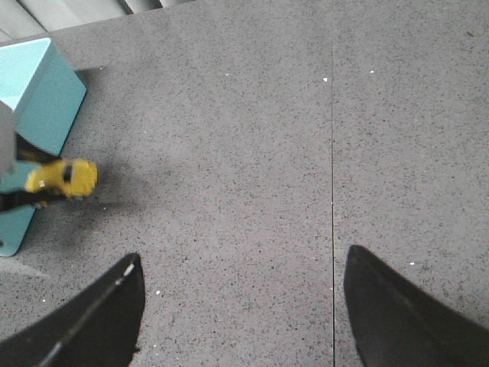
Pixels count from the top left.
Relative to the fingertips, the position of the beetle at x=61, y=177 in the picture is higher.
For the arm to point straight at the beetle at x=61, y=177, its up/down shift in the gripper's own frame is 8.9 centimeters down.
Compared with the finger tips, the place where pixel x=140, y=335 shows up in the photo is lower.
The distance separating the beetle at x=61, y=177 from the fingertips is 39.6 centimeters.
